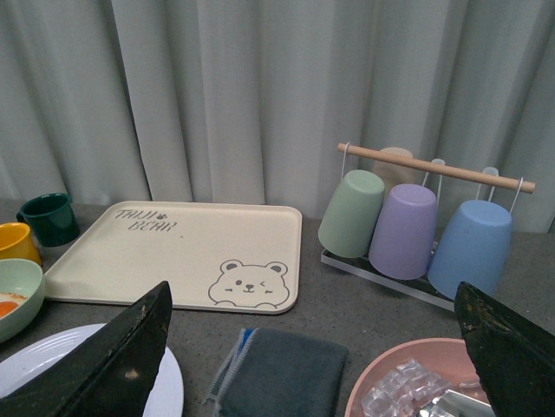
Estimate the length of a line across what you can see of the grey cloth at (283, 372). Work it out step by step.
Physical span ≈ 13.6 cm
Opposite edges: (218, 372), (342, 372)
Span in the image = 342 - 218 = 124 px
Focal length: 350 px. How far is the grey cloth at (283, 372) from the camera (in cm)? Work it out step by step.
Distance from the camera = focal length × physical span / span in the image = 350 × 13.6 / 124 = 38.4 cm
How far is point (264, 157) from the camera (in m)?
0.650
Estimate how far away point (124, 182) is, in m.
0.685
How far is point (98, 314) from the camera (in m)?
0.468
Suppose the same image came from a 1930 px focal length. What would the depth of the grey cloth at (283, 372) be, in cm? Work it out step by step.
Distance from the camera = focal length × physical span / span in the image = 1930 × 13.6 / 124 = 211.7 cm
